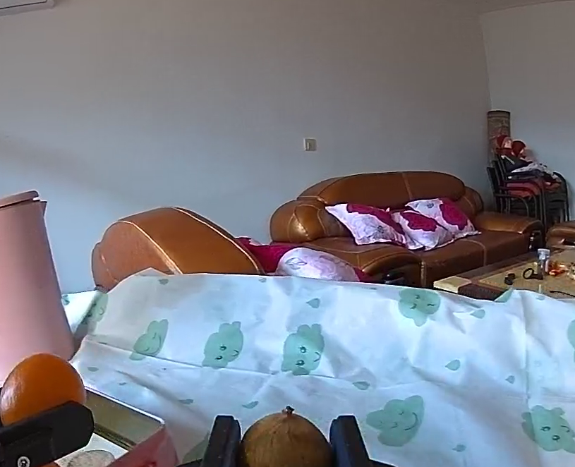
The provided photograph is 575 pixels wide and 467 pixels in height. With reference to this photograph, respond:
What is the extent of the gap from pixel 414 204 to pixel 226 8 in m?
1.963

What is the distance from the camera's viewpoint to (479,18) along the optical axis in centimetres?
427.8

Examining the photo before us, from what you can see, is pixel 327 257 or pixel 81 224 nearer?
pixel 327 257

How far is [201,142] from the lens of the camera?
2.695m

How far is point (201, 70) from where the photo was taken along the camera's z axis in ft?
8.730

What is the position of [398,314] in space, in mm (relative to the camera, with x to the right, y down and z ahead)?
(109, 77, 408)

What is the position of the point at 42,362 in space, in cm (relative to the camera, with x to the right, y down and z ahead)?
(-9.7, 4.7, 14.6)

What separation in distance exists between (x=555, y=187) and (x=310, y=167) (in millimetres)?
2454

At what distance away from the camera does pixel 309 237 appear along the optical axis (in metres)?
2.678

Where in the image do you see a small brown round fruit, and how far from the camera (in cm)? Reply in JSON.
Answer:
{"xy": [285, 458], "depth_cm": 9.5}

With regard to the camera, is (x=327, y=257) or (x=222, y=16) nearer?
(x=327, y=257)

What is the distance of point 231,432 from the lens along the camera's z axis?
0.102m

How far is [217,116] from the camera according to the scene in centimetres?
274.5

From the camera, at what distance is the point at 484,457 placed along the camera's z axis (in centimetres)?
24.1

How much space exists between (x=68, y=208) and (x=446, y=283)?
205.1cm

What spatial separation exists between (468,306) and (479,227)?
320.4cm

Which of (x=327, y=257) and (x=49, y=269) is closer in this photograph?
(x=49, y=269)

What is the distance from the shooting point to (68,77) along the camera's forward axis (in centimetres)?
221.3
